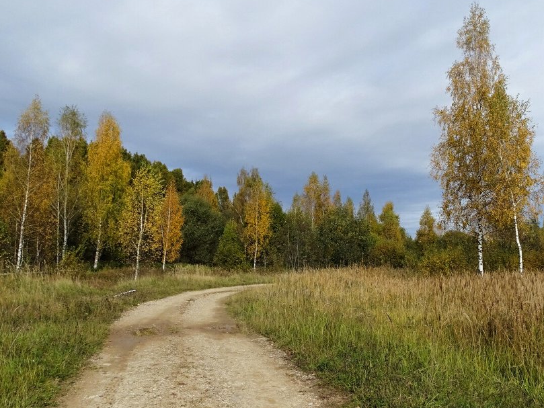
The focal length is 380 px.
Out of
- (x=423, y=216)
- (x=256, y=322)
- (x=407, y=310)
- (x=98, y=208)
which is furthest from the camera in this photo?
(x=423, y=216)

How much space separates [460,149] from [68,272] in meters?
21.4

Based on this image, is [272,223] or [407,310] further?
[272,223]

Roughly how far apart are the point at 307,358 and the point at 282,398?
1.86 meters

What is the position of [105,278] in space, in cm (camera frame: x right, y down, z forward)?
(-1112, 508, 2669)

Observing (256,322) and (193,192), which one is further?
(193,192)

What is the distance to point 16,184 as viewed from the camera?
90.0 ft

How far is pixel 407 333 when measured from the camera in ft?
23.9

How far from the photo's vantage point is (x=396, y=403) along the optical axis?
14.7ft

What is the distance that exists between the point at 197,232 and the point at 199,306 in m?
30.9

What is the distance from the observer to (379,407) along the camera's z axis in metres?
4.53

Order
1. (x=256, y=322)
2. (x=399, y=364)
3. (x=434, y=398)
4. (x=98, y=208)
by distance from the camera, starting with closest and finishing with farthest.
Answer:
(x=434, y=398) → (x=399, y=364) → (x=256, y=322) → (x=98, y=208)

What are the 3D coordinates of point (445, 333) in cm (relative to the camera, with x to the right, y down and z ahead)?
(347, 258, 721)

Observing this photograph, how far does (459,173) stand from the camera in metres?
18.6

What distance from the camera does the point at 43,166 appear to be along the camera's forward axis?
27.0 meters

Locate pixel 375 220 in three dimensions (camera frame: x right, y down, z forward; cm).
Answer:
(1954, 319, 6906)

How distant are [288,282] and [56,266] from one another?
14.2 meters

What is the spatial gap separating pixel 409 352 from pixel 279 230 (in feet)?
132

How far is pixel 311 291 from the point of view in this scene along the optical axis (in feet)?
45.7

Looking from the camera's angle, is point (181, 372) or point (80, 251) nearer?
point (181, 372)

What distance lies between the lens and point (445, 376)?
5.22 meters

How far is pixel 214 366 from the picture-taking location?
6.77 meters

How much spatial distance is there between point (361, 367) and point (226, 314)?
758 centimetres
